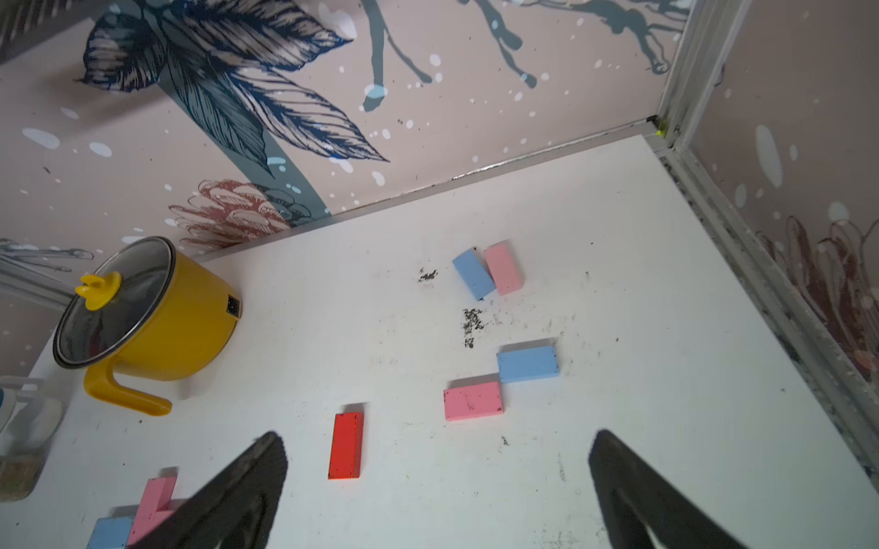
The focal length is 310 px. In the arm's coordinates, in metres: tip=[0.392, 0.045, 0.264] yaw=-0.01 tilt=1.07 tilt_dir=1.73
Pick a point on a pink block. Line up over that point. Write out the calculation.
Pink block: pixel (474, 401)
Spot straight below the gripper: (512, 474)
Offset right in the image ≈ -0.031 m
Offset up in the image ≈ 0.061 m
Image right, in the arm's axes = (cos(yaw), sin(yaw)) = (cos(-0.01), sin(-0.01)) = (1.000, -0.010)
Image up, in the arm's axes = (-sin(yaw), cos(yaw)) = (0.010, 1.000)
Move = offset right · image right + offset up · image up = -0.031 · (1.000, -0.010) + 0.061 · (0.010, 1.000) = (-0.030, 0.061) m
Goal = tip + move = (0.392, 0.045) + (-0.030, 0.061) = (0.362, 0.106) m
Length of the move = √((-0.030)² + 0.061²) = 0.068 m
Lined up before moving (within 0.02 m)? 0.068 ≥ 0.02, so no
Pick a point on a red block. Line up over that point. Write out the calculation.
Red block: pixel (349, 422)
Spot straight below the gripper: (512, 474)
Offset right in the image ≈ -0.173 m
Offset up in the image ≈ 0.046 m
Image right, in the arm's axes = (cos(yaw), sin(yaw)) = (cos(-0.01), sin(-0.01)) = (1.000, -0.010)
Image up, in the arm's axes = (-sin(yaw), cos(yaw)) = (0.010, 1.000)
Move = offset right · image right + offset up · image up = -0.173 · (1.000, -0.010) + 0.046 · (0.010, 1.000) = (-0.173, 0.048) m
Goal = tip + move = (0.392, 0.045) + (-0.173, 0.048) = (0.219, 0.093) m
Length of the move = √((-0.173)² + 0.048²) = 0.180 m
Lined up before moving (within 0.02 m)? 0.180 ≥ 0.02, so no
